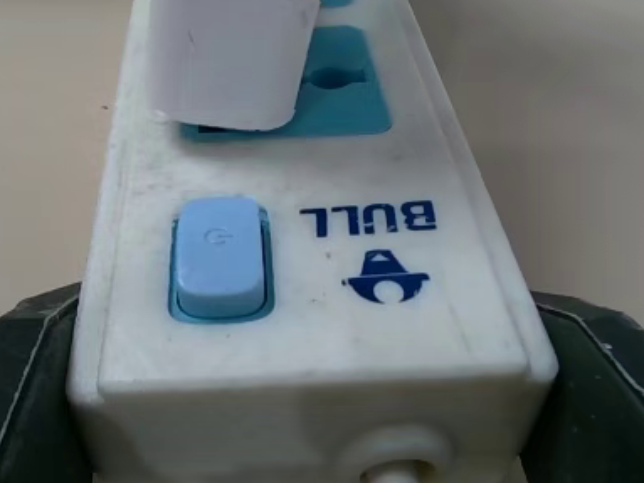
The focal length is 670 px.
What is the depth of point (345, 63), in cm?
11.3
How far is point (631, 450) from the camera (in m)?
0.064
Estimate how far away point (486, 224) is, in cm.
8.6
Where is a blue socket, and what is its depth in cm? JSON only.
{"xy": [337, 84], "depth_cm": 11.3}
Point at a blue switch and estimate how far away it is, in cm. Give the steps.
Position in the image: (219, 260)
Endpoints: (172, 259), (264, 259)
Apparent size = 264 - 172 = 92 px
Physical size ≈ 1.1 cm
Depth = focal length * physical size / apparent size = 670 * 1.1 / 92 = 8.0 cm
